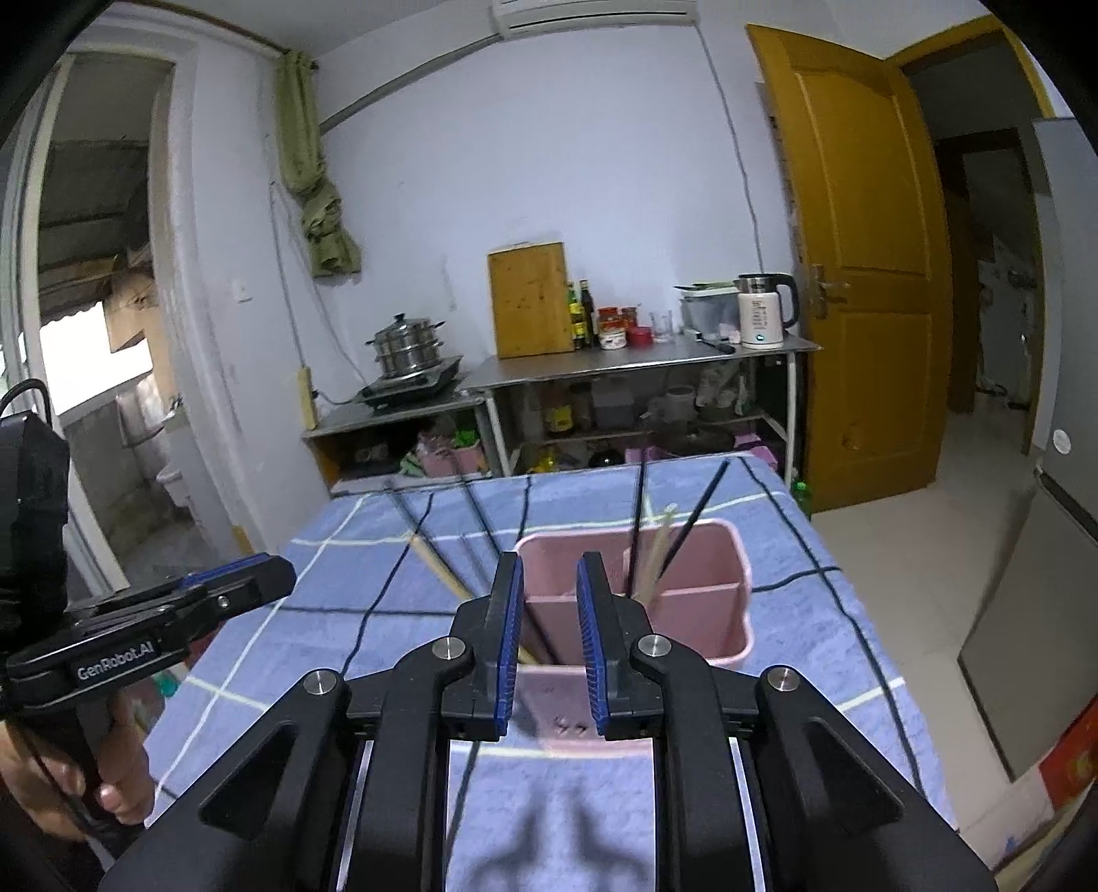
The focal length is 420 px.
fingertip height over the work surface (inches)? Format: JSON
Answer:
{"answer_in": 8.4}
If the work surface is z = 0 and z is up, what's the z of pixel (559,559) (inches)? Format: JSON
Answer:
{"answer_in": 4.4}
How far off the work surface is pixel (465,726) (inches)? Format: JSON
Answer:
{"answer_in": 9.2}
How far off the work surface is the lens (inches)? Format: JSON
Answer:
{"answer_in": 11.8}
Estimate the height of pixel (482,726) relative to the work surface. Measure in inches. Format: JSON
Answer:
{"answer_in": 9.2}
